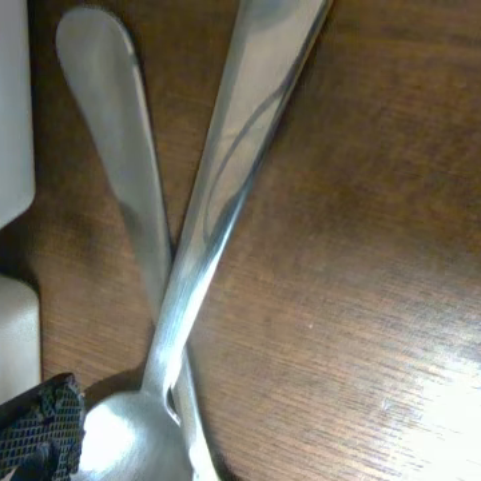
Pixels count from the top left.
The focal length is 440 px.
Lining the jaws up with the spoon at x=91, y=39 requires a translation of 44mm to the left and 72mm up.
In the pointing direction, the distance still to close between the jaws and the spoon at x=91, y=39 is 32mm.
